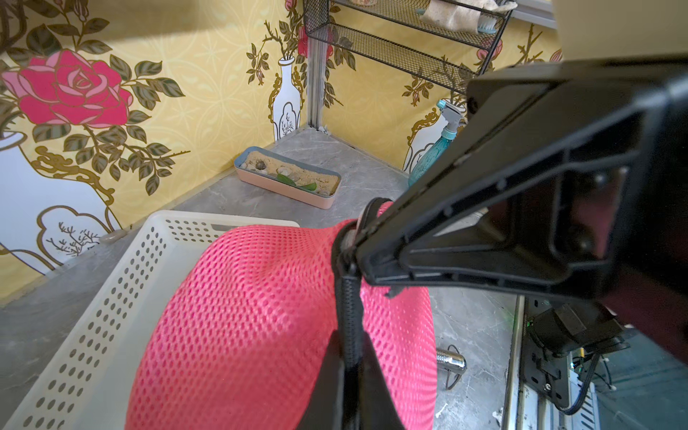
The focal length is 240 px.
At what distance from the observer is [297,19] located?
2.130 ft

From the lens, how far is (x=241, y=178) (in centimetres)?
61.0

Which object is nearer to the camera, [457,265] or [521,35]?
[457,265]

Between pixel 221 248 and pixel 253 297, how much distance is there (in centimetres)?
3.6

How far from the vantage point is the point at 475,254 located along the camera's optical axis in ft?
0.285

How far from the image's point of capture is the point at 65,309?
1.238 ft

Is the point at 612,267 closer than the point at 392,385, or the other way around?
the point at 612,267

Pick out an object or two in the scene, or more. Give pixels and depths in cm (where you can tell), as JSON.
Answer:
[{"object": "perforated basket", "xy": [111, 297], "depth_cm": 33.6}, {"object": "mesh", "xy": [259, 316]}]

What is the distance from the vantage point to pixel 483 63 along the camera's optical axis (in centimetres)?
46.8

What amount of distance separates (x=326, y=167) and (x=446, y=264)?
2.099 ft

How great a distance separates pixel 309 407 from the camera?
0.060m

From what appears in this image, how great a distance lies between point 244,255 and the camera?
13.1cm

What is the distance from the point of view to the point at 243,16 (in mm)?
522

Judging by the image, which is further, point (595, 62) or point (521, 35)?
point (521, 35)

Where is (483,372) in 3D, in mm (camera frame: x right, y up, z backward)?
(229, -256, -401)

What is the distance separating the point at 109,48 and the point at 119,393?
18.43 inches

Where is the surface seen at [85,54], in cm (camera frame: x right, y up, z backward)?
(-38.2, 21.1, -35.2)

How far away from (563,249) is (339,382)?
0.080 meters
